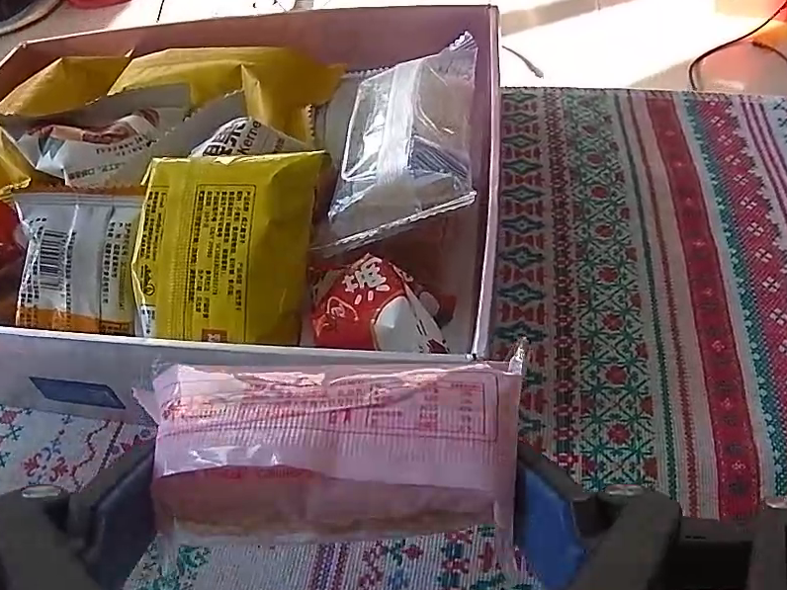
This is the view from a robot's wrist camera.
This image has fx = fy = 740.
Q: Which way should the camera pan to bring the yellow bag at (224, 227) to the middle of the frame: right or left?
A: Left
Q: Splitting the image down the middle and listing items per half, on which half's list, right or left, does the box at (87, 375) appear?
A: Left
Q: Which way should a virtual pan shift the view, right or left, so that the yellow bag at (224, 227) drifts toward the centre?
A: Left
